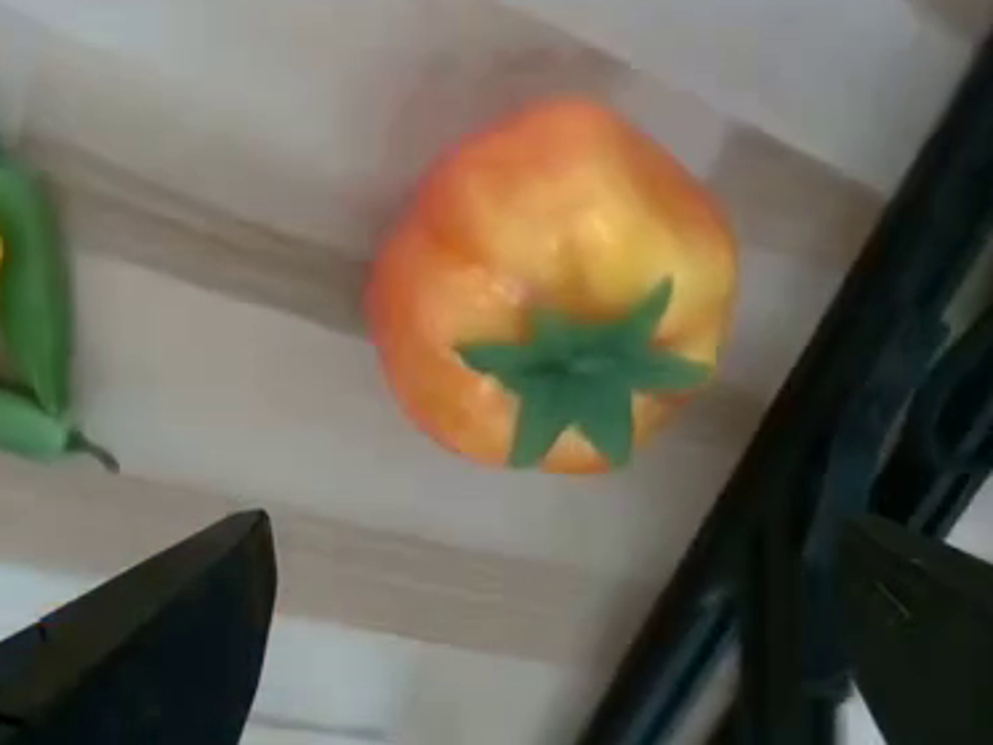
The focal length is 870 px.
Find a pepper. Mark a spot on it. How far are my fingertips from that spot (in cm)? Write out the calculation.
Where the fingertips would meet: pixel (555, 551), depth ≈ 10.9 cm
Pepper: pixel (547, 280), depth ≈ 16.7 cm
Forward = object depth − fingertip depth = 16.7 − 10.9 = 5.8 cm
Right of the fingertips ≈ 0.4 cm
Down from the fingertips ≈ -4.2 cm
Straight-line distance = √(forward² + right² + down²) = √(5.8² + 0.4² + (-4.2)²) = 7.2 cm
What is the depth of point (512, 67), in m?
0.20
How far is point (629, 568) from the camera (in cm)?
28.3
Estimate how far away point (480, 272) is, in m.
0.17
